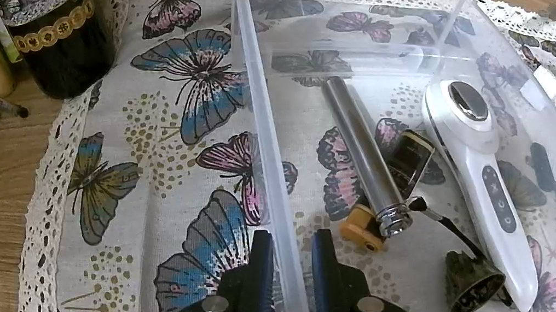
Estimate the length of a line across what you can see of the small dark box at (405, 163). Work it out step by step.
Real size ≈ 2.3 cm
Opposite edges: (387, 153), (423, 174)
Size in the image = √((423 − 387)² + (174 − 153)²) = 42 px
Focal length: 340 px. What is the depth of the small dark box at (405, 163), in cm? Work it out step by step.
Distance = focal length × real size ÷ size in the image = 340 × 2.3 ÷ 42 = 18.6 cm
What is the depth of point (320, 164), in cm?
18.7
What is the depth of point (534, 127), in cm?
15.9
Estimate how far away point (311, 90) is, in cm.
21.9
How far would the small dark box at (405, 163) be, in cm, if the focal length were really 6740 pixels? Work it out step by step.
Distance = focal length × real size ÷ size in the image = 6740 × 2.3 ÷ 42 = 369.1 cm
